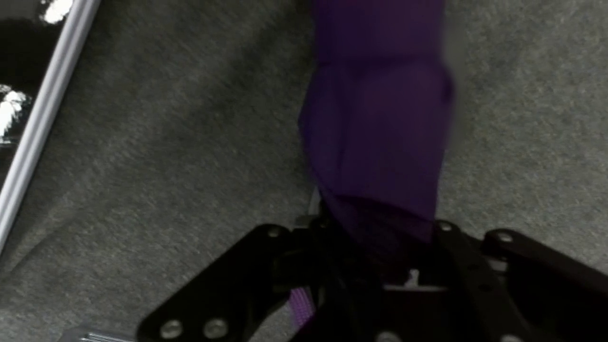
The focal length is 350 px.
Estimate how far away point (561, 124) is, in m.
0.183
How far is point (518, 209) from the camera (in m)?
0.195
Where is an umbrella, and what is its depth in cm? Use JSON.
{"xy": [379, 128], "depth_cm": 10.8}
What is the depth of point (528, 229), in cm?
20.0
